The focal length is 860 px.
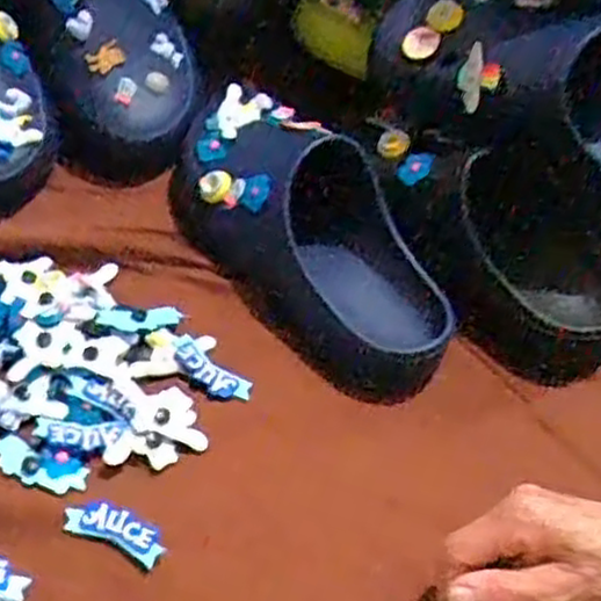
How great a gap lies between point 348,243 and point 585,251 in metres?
0.159

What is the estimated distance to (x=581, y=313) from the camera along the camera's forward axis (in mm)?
609

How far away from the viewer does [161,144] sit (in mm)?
662

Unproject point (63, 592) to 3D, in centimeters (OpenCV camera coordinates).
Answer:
(-13.0, 16.0, 46.2)

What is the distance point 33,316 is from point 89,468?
0.117 meters

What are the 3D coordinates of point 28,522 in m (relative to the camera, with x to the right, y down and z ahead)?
(-0.158, 0.129, 0.490)

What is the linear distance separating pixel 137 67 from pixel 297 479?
13.24 inches

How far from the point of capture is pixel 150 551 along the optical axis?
0.483 m

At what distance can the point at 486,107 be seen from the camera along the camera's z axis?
1.995 ft

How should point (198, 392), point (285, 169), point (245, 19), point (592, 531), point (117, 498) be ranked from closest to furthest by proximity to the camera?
1. point (592, 531)
2. point (117, 498)
3. point (198, 392)
4. point (285, 169)
5. point (245, 19)

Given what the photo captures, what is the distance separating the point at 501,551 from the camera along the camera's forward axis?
425 mm

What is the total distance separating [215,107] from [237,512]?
31.6 cm

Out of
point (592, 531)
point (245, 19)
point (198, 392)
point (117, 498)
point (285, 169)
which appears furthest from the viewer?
point (245, 19)

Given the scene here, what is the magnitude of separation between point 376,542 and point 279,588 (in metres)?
0.065

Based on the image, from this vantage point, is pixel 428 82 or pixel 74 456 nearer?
pixel 74 456

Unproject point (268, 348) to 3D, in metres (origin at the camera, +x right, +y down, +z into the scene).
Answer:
(-0.022, 0.033, 0.591)

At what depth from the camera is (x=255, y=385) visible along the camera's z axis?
570 mm

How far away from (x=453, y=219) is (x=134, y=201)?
24.5 cm

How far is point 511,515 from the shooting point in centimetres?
42.7

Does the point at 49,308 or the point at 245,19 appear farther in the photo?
the point at 245,19

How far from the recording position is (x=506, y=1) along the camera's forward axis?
614 mm

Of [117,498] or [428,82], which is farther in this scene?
[428,82]

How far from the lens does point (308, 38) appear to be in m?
0.769
